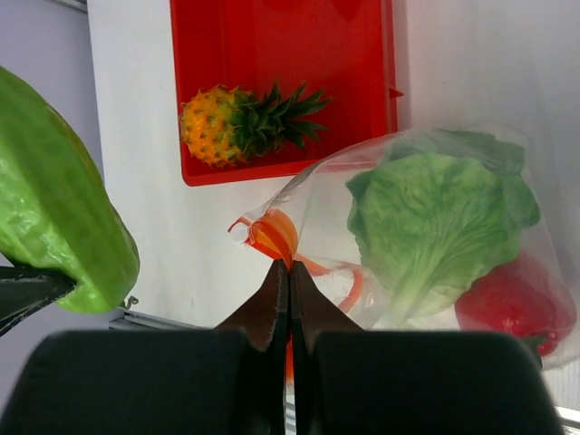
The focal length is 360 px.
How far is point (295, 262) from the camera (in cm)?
13.9
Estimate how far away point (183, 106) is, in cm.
44.8
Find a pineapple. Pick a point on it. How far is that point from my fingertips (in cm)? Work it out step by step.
Where the fingertips would meet: at (289, 267), depth ~ 14.9 cm
Pineapple: at (230, 127), depth ~ 40.5 cm
Forward = object depth - fingertip depth = 40.5 - 14.9 = 25.6 cm
Right of the fingertips ~ -7.0 cm
Down from the fingertips ~ -12.7 cm
Distance = sqrt(forward**2 + right**2 + down**2) = sqrt(25.6**2 + (-7.0)**2 + (-12.7)**2) = 29.4 cm
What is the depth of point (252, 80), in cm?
48.5
